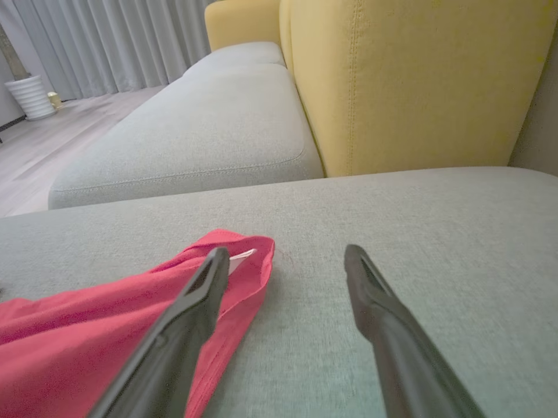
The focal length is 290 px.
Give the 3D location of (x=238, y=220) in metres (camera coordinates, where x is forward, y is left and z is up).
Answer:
(0.306, 0.043, -0.012)

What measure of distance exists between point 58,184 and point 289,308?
0.581 meters

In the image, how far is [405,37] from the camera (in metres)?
0.379

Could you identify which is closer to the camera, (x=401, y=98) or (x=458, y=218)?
(x=458, y=218)

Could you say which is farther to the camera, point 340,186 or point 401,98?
point 401,98

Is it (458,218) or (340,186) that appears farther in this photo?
(340,186)

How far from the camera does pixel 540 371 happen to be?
14.8 cm

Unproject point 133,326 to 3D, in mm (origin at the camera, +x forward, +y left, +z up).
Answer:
(167, 88, -71)

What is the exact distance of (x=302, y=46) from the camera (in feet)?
2.774

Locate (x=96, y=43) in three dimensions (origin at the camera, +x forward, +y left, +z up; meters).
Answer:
(3.266, 2.024, 1.837)

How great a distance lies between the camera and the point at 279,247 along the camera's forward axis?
0.846 ft

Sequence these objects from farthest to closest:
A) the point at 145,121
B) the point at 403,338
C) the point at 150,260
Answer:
the point at 145,121 > the point at 150,260 > the point at 403,338

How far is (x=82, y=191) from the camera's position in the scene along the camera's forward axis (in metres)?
0.546

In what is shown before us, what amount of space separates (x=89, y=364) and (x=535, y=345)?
263 mm

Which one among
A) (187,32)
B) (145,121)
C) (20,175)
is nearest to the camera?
(145,121)

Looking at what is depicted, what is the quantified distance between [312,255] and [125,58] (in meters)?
3.975

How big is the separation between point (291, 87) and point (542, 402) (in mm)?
1029

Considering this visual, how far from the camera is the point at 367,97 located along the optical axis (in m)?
0.427

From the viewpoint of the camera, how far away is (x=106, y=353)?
0.158m

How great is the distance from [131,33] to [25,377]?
3.959 meters

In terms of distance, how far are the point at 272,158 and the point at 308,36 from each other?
0.354 m

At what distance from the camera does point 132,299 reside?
18.4 centimetres

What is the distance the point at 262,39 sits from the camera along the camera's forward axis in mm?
2475
